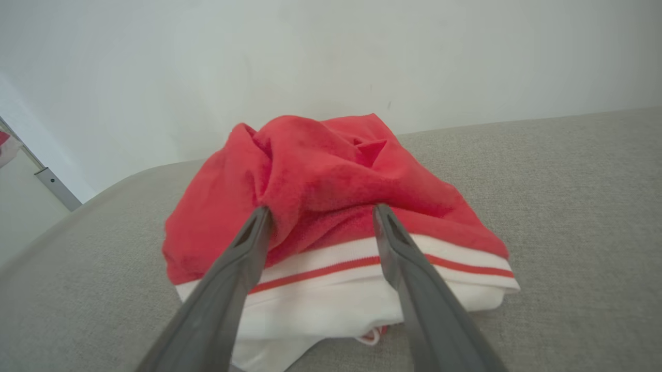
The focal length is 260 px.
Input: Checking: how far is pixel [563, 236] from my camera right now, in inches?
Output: 5.7 in.
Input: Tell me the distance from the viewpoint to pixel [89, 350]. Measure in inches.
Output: 6.7 in, roughly.
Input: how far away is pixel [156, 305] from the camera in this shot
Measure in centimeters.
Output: It's roughly 18.5 cm from the lens.
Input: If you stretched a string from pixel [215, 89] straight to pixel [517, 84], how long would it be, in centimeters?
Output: Somewhere around 58.4 cm.
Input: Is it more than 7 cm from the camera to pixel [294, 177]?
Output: yep
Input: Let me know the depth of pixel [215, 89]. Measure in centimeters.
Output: Depth: 55.5 cm.
